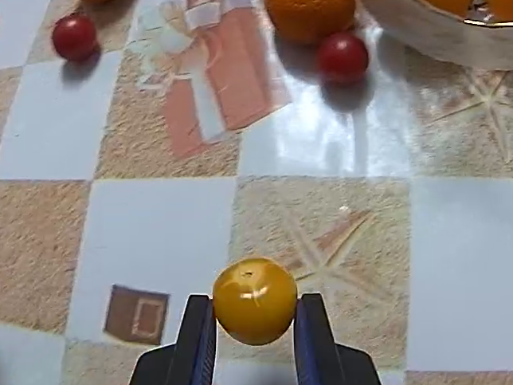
If the arm must stay on the far side of the yellow tomato at (x=252, y=296) from the red tomato at (x=341, y=55), which side of the yellow tomato at (x=252, y=296) should it be on, left or right?
Answer: left
If the items were numbered upward starting from the bottom of the picture, which of the red tomato at (x=341, y=55) or the yellow tomato at (x=252, y=296) gets the larger number?
Answer: the red tomato
Splitting the picture with one vertical line so the red tomato at (x=341, y=55) and the yellow tomato at (x=252, y=296) land on different sides, which side gets the red tomato at (x=341, y=55): right or left?
Answer: right
Suppose the orange at (x=310, y=1) and the yellow tomato at (x=252, y=296) traded spots. Would the orange at (x=310, y=1) then be farther from the camera than the yellow tomato at (x=252, y=296)?
Answer: no
